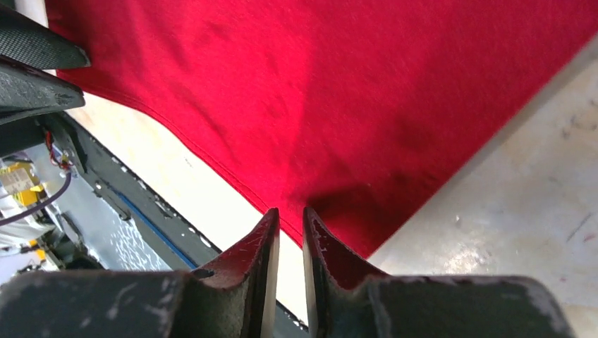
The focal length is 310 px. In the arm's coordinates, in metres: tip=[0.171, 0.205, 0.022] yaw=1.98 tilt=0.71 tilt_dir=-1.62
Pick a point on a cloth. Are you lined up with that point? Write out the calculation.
Cloth: pixel (335, 100)
Spot straight below the gripper: (300, 204)
Gap right in the image ≈ 0.016 m
Gap up in the image ≈ 0.059 m
Image right, in the arm's axes = (cos(yaw), sin(yaw)) = (cos(1.98), sin(1.98)) = (-0.398, 0.917)
Image up, in the arm's axes = (-sin(yaw), cos(yaw)) = (-0.917, -0.398)
Move = gap right × image right + gap up × image up = 0.016 × (-0.398, 0.917) + 0.059 × (-0.917, -0.398) = (-0.060, -0.009) m
Target = tip + move = (0.171, 0.205) + (-0.060, -0.009) = (0.111, 0.196) m
Distance to move = √((-0.060)² + (-0.009)²) = 0.061 m
Lined up (within 0.02 m)? 0.061 ≥ 0.02, so no
